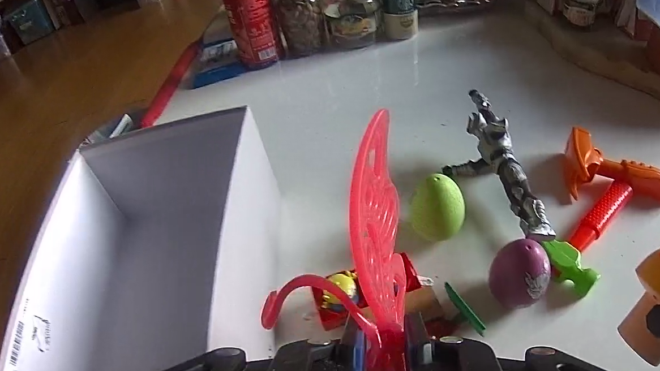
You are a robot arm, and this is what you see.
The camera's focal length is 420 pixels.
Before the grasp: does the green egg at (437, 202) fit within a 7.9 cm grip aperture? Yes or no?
yes

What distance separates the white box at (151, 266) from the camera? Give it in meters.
Close to 0.376 m.

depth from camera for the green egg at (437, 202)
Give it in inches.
Somewhere near 13.1 in.

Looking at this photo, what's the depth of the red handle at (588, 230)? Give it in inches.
The depth is 13.8 in.

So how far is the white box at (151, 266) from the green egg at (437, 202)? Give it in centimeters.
~28.6 cm

